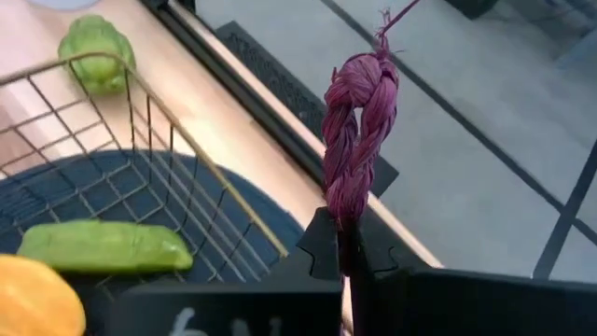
Q1. what depth is the surface at (518, 188) at
[1] 0.78 metres [2] 1.60 metres
A1. 2

Q2. Check: the surface at (255, 257) nearer than 0.7 metres to camera?
[1] No [2] Yes
A2. 2

Q3. Which has the larger depth value, the surface at (435, 221) or the surface at (536, 189)?
[1] the surface at (536, 189) [2] the surface at (435, 221)
A3. 1

